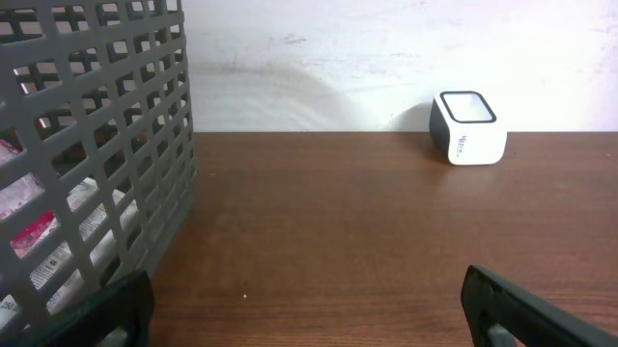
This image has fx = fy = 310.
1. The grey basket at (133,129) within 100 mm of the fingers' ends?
no
